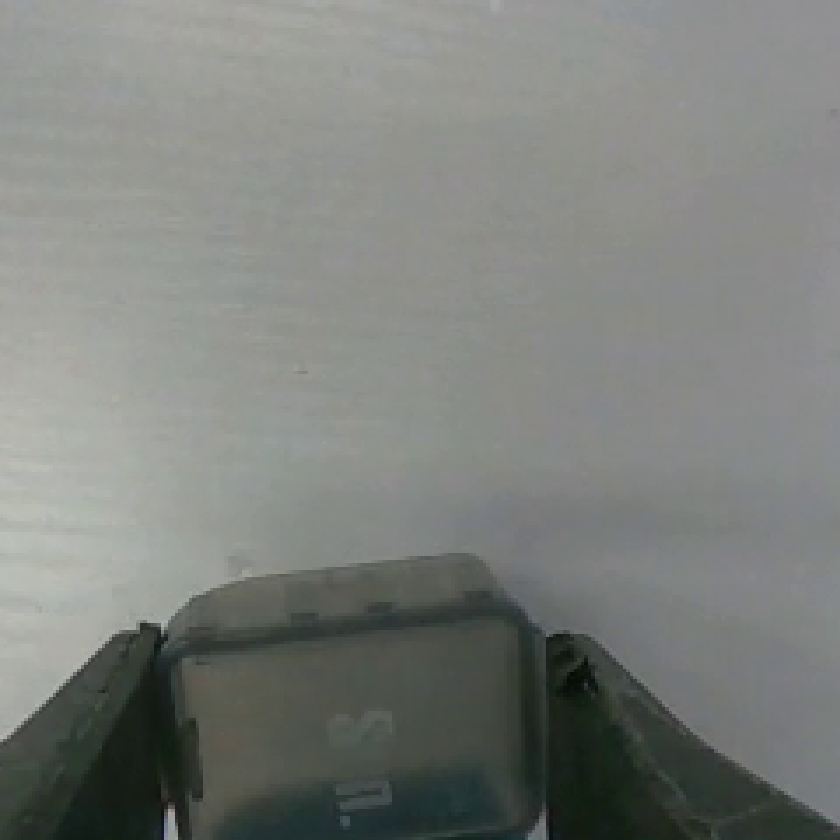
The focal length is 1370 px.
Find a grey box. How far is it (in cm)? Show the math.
Pixel: (358, 708)
Opposite edges: (175, 737), (540, 692)
Span in pixels = sqrt((540 - 175)^2 + (737 - 692)^2) = 368 px
True span: about 3.7 cm
Depth = focal length * true span / span in pixels = 1370 * 3.7 / 368 = 13.8 cm
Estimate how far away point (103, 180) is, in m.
0.173
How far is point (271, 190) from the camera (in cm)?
17.4
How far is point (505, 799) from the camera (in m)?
0.140
